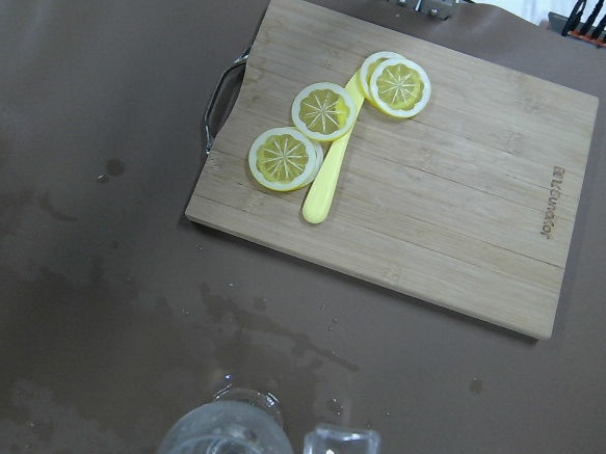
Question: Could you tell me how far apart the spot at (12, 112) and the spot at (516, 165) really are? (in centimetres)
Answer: 46.7

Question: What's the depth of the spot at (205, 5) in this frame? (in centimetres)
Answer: 48.1

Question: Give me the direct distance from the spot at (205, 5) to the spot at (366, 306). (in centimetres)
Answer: 33.5

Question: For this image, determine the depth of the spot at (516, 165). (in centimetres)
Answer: 44.1

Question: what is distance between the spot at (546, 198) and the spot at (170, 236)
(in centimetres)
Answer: 33.8

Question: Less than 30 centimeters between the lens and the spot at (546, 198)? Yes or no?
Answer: no

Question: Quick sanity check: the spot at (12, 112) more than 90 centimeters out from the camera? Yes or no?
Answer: no

